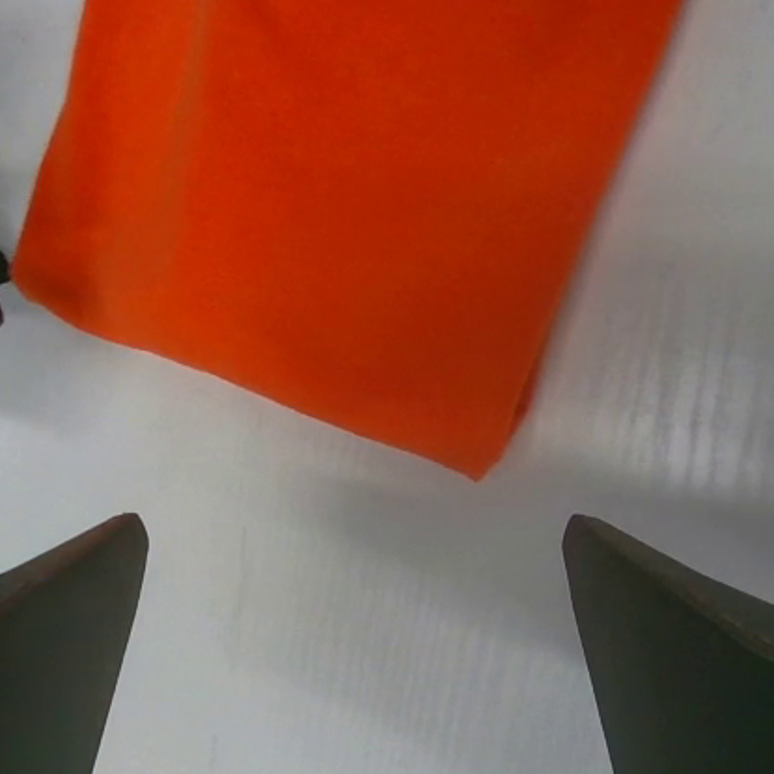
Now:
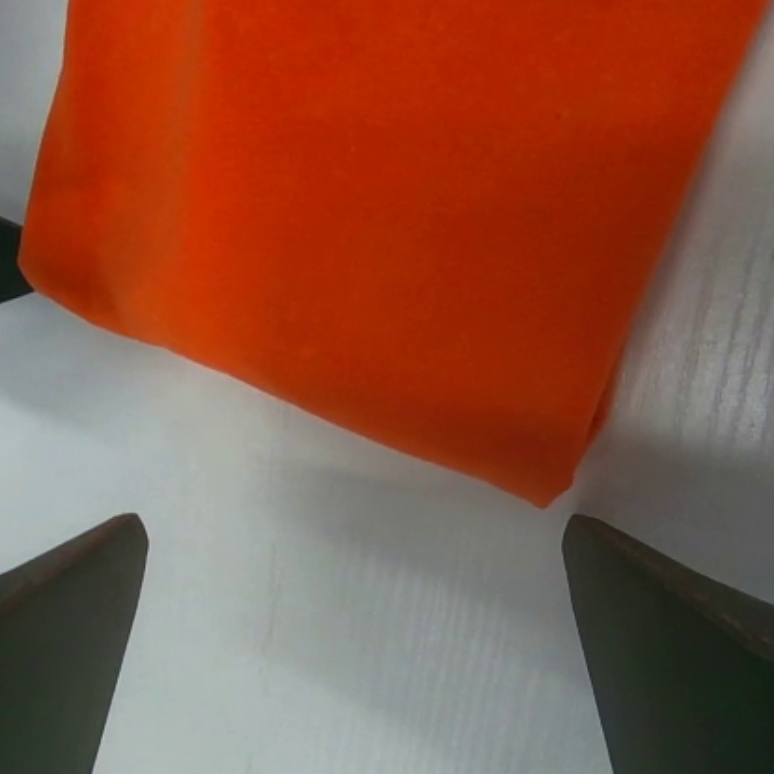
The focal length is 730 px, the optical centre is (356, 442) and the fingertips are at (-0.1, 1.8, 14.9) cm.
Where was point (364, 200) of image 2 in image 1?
[330, 224]
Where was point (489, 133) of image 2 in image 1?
[436, 173]
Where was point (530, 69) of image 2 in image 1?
[470, 125]
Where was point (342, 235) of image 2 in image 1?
[310, 254]
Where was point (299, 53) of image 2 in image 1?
[278, 102]
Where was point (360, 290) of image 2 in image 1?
[325, 299]
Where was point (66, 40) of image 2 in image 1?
[70, 79]
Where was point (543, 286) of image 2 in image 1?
[478, 296]
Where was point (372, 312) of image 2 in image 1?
[335, 318]
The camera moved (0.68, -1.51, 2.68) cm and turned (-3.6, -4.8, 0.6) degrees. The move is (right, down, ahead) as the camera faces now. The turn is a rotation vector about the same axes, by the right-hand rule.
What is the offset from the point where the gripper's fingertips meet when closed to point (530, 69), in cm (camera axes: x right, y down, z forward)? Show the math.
In image 1: (470, 125)
Lens distortion: small
Without the rotation = (470, 125) rotated by (3.6, 4.8, -0.6) degrees = (534, 61)
Parallax in y = 61 - 69 = -8 px, too small to triangulate
Depth ≈ 13.6 cm
Right of the camera = (x - centre x) * depth / focal length = (530 - 356) * 13.6 / 730 = 3.2 cm
Down from the camera = (y - centre y) * depth / focal length = (69 - 442) * 13.6 / 730 = -6.9 cm
From the fingertips = (right, down, depth) - fingertips = (3.2, -6.9, 13.6) - (-0.1, 1.8, 14.9) = (3.3, -8.7, -1.3) cm
Between the fingers? no
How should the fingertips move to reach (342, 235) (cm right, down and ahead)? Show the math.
In image 1: (310, 254)
Lens distortion: small
Without the rotation = (310, 254) rotated by (3.6, 4.8, -0.6) degrees = (369, 205)
Parallax in y = 205 - 235 = -30 px
Pixels from centre = 205 - 442 = -237 px
Depth = (focal length * move down - pixels from centre * move ahead) / parallax = (730 * (-1.51) - (-237) * 2.68) / (-30) = (-1102.3 - (-635.16)) / (-30) = -467.14 / (-30) = 15.6 cm
Right of the camera = (x - centre x) * depth / focal length = (342 - 356) * 15.6 / 730 = -0.3 cm
Down from the camera = (y - centre y) * depth / focal length = (235 - 442) * 15.6 / 730 = -4.4 cm
From the fingertips = (right, down, depth) - fingertips = (-0.3, -4.4, 15.6) - (-0.1, 1.8, 14.9) = (-0.2, -6.2, 0.7) cm
Between the fingers? no
